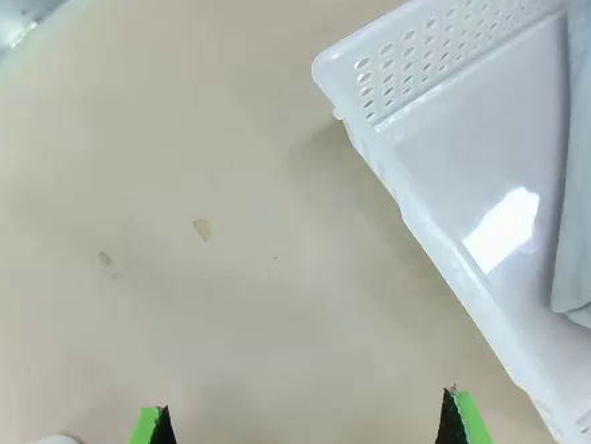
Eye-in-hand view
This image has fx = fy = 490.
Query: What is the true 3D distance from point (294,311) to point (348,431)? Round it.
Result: 0.07 m
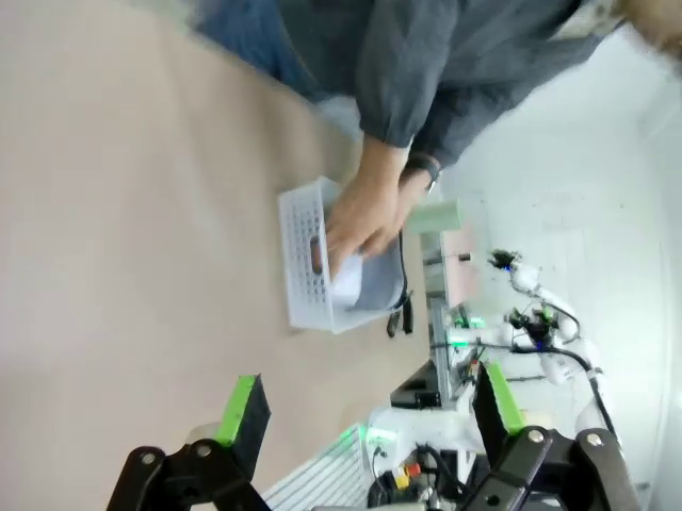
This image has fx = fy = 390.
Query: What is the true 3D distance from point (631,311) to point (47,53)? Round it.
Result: 3.63 m
